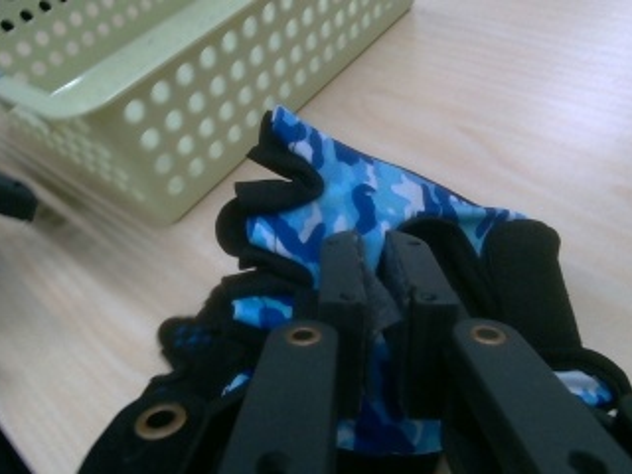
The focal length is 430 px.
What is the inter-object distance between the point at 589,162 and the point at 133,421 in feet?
0.802

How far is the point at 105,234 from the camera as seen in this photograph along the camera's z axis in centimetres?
24.3

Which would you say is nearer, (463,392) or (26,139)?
(463,392)

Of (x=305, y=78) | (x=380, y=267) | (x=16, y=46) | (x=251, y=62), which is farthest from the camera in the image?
(x=16, y=46)

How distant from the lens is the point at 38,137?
0.894 ft

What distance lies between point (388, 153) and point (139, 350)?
16.6cm

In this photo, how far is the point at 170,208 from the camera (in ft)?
0.754

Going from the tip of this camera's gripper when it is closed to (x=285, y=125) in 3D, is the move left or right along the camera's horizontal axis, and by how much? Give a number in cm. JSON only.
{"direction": "left", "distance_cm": 2.3}

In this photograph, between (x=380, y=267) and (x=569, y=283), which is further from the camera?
(x=569, y=283)

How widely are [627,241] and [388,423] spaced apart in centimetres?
16.7

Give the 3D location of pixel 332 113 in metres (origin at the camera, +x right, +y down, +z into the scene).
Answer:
(0.011, -0.079, 0.276)

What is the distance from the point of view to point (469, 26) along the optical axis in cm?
31.6

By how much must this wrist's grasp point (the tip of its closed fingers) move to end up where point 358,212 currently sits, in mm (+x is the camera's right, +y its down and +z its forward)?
(2, -14, 27)

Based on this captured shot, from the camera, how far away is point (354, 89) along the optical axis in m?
0.288

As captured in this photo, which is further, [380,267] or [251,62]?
[251,62]

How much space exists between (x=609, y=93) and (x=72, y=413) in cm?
32.9

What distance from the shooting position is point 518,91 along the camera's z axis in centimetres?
26.3

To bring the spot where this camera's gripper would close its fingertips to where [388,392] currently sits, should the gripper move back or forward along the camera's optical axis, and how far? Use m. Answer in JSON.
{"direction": "back", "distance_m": 0.024}

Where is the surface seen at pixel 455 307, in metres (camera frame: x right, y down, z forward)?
(0.024, 0.012, 0.074)

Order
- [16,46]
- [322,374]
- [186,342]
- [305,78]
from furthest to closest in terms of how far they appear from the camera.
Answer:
[16,46] > [305,78] > [186,342] > [322,374]

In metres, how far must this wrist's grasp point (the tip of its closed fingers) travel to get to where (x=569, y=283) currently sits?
0.122

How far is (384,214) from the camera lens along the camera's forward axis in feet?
0.449

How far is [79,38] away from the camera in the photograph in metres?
0.338

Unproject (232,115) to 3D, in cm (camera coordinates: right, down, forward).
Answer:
(-4.5, -6.6, 23.4)

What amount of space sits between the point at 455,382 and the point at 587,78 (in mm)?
273

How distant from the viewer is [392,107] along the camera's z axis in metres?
0.272
